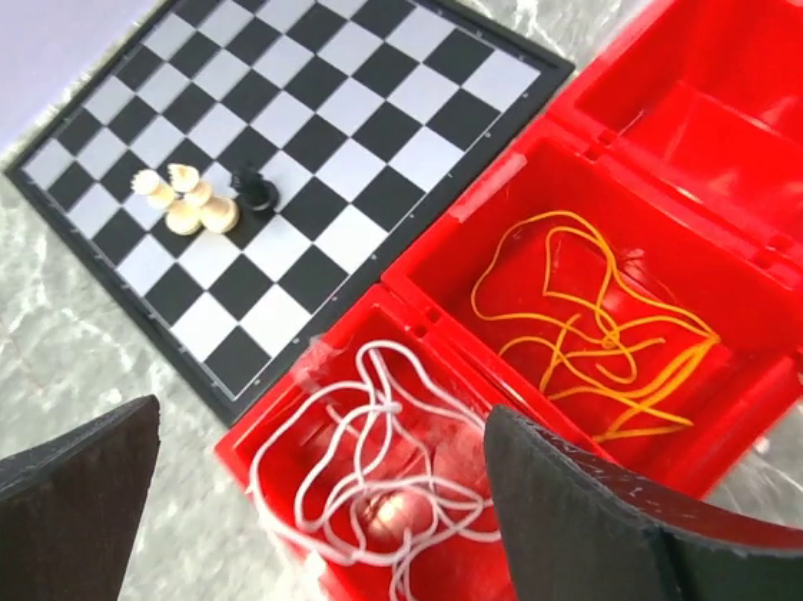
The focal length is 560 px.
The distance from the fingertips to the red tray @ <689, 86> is 34.1 cm.
